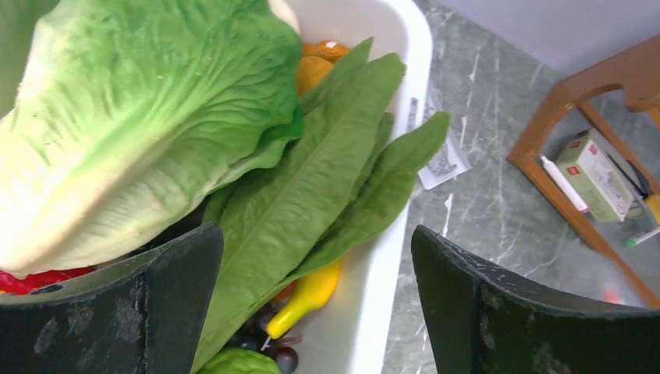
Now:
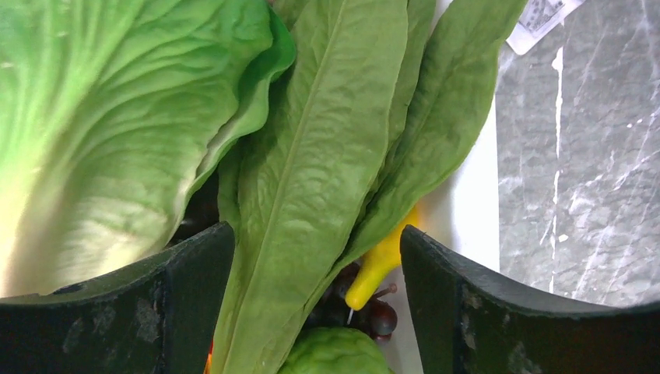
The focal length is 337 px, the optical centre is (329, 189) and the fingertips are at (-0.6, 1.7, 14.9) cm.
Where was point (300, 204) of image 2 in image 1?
[277, 226]
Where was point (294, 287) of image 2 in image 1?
[250, 287]
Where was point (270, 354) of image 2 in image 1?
[205, 345]
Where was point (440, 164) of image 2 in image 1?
[371, 228]
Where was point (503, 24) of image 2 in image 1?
[421, 160]
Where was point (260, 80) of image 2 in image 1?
[275, 140]
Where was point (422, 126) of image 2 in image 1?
[363, 205]
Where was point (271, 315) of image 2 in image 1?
[222, 307]
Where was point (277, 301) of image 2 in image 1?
[232, 296]
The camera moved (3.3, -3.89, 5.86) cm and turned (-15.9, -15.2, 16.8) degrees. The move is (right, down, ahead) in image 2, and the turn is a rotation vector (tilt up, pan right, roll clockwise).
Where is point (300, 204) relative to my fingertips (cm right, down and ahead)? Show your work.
In image 1: (277, 226)
Lens distortion: small
With the camera's turn undone = (277, 226) rotated by (15.9, 15.2, -16.8) degrees = (365, 133)
Parallax in y = 133 - 204 = -71 px
Pixels from centre = 133 - 189 = -56 px
Depth = (focal length * move down - pixels from centre * move ahead) / parallax = (337 * (-3.89) - (-56) * 5.86) / (-71) = (-1310.93 - (-328.16)) / (-71) = -982.77 / (-71) = 13.8 cm
Right of the camera = (x - centre x) * depth / focal length = (300 - 329) * 13.8 / 337 = -1.2 cm
Down from the camera = (y - centre y) * depth / focal length = (204 - 189) * 13.8 / 337 = 0.6 cm
Offset = (right, down, depth) - fingertips = (-1.2, 0.6, 13.8) - (-0.6, 1.7, 14.9) = (-0.6, -1.1, -1.1) cm
Between the fingers? maybe
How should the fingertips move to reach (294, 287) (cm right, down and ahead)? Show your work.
In image 1: (250, 287)
Lens distortion: small
With the camera's turn undone = (250, 287) rotated by (15.9, 15.2, -16.8) degrees = (358, 195)
Parallax in y = 195 - 287 = -92 px
Pixels from centre = 195 - 189 = 6 px
Depth = (focal length * move down - pixels from centre * move ahead) / parallax = (337 * (-3.89) - 6 * 5.86) / (-92) = (-1310.93 - 35.16) / (-92) = -1346.09 / (-92) = 14.6 cm
Right of the camera = (x - centre x) * depth / focal length = (294 - 329) * 14.6 / 337 = -1.5 cm
Down from the camera = (y - centre y) * depth / focal length = (287 - 189) * 14.6 / 337 = 4.2 cm
Offset = (right, down, depth) - fingertips = (-1.5, 4.2, 14.6) - (-0.6, 1.7, 14.9) = (-0.9, 2.5, -0.3) cm
Between the fingers? maybe
